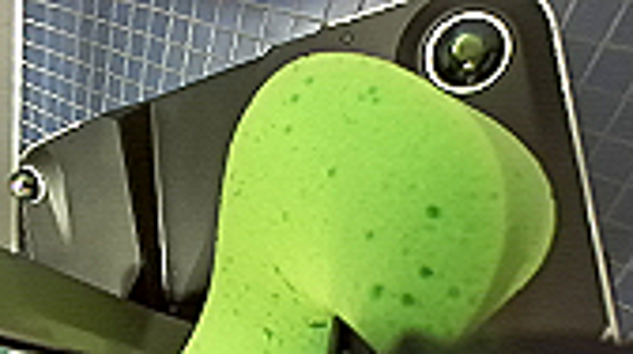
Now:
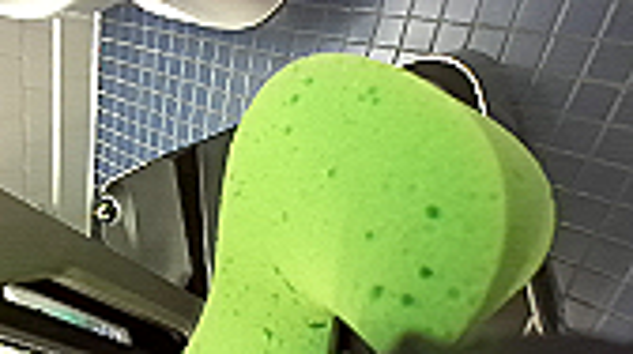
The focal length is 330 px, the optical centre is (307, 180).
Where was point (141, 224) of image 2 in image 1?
[73, 203]
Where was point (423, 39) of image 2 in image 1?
out of view
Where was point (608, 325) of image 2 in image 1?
hidden
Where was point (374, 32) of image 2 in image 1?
out of view
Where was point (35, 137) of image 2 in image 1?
out of view
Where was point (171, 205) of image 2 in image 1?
[114, 179]
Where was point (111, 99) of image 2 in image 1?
[37, 51]
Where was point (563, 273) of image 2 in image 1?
hidden
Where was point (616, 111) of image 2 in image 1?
out of view
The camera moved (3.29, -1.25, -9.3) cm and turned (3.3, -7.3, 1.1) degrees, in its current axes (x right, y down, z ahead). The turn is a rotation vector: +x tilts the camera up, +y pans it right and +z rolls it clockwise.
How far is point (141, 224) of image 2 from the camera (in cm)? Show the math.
In image 1: (73, 203)
Lens distortion: small
Without the rotation = (73, 203) rotated by (-3.3, 7.3, -1.1) degrees = (131, 224)
Shift in x = 131 - 141 = -10 px
Pixels from centre = 131 - 307 = -176 px
Depth = (focal length · move right - pixels from centre · move ahead) / shift = (330 · 3.29 - (-176) · (-9.3)) / (-10) = (1085.7 - 1636.8) / (-10) = -551.1 / (-10) = 55.1 cm
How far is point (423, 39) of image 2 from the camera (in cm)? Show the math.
In image 1: out of view, so can't triangulate
Depth ≈ 56.6 cm
